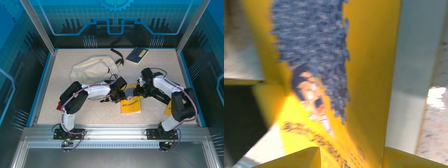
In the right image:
> How far is pixel (x=402, y=62) from me, looking through this camera?
[1] 2.8 inches
[2] 4.4 inches
[2]
> From where the camera is, is pixel (x=349, y=132) the more distant one compared to pixel (x=381, y=22)?
[1] Yes
[2] No
[1]
> Could you check which is nearer to the camera, pixel (x=224, y=30) or the book at pixel (x=368, y=47)?
[1] pixel (x=224, y=30)
[2] the book at pixel (x=368, y=47)
[2]
